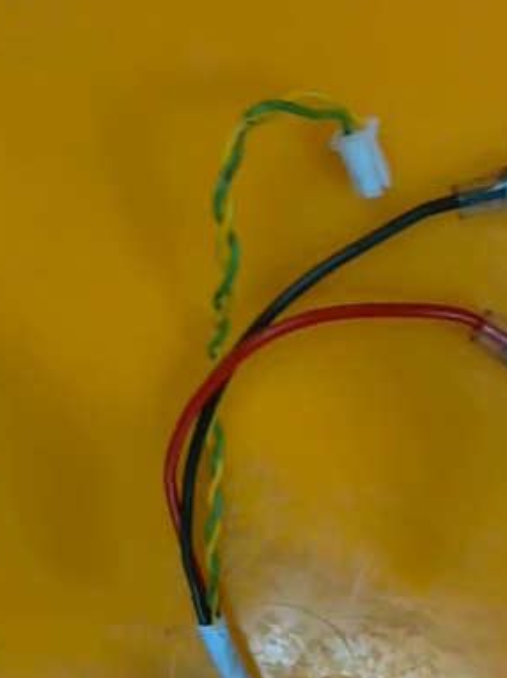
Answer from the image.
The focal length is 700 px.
Need depth of point (210, 293) from the camera.
1: 97 mm
2: 243 mm
3: 154 mm

1

Check whether the distance from the camera to point (339, 125) is below 200 mm.
1: Yes
2: No

1

Find the depth of point (144, 286).
1: 137 mm
2: 97 mm

2

Is point (282, 558) farther from the camera than point (499, 39), or is it the other way around?
1: point (282, 558)
2: point (499, 39)

1

Depth check: which is nearer the camera, point (105, 84) or point (162, 583)?
1: point (105, 84)
2: point (162, 583)

1

